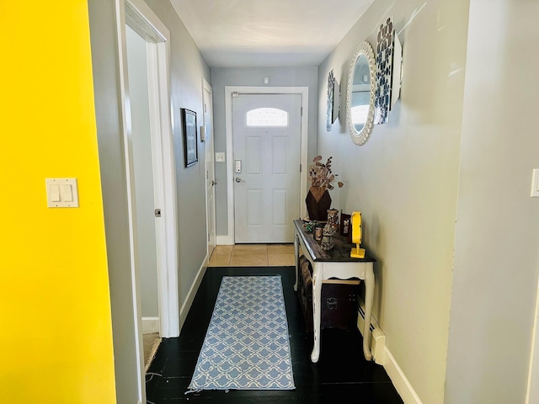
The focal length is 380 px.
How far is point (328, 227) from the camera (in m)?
2.533
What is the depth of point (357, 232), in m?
2.287
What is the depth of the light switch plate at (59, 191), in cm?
139.1
